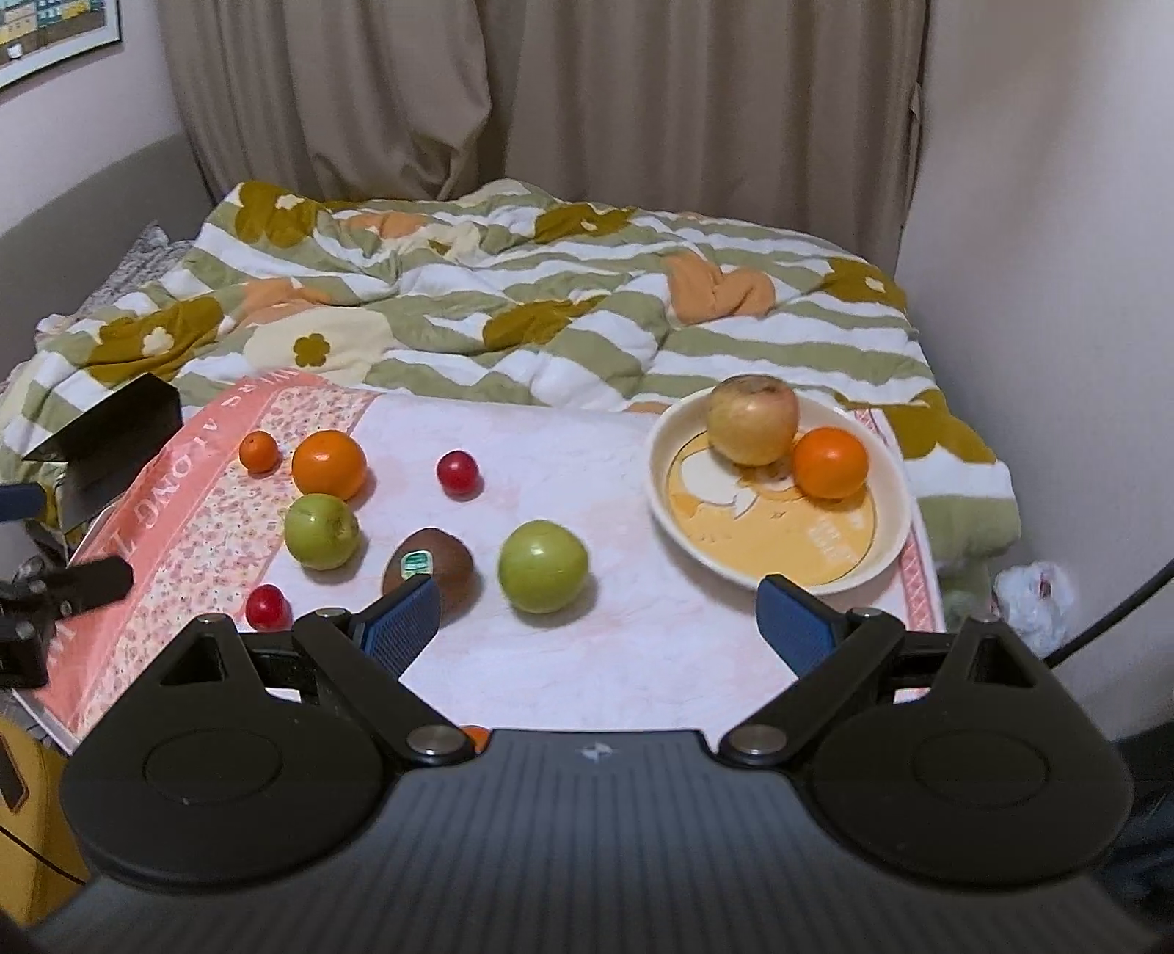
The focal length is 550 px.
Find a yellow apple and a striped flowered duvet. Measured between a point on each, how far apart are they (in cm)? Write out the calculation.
Yellow apple: at (751, 420), depth ~ 37.6 cm
Striped flowered duvet: at (513, 293), depth ~ 99.2 cm
Offset across the image ~ 38.0 cm
Depth offset = 99.2 - 37.6 = 61.6 cm
Total distance = sqrt(offset across the image**2 + depth offset**2) = sqrt(38.0**2 + 61.6**2) = 72.4 cm
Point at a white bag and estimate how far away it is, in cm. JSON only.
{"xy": [1035, 595], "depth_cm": 58.7}
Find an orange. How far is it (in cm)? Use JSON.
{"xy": [830, 461], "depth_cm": 36.8}
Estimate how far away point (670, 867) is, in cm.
3.8
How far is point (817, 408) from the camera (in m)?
0.428
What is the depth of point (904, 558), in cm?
34.8
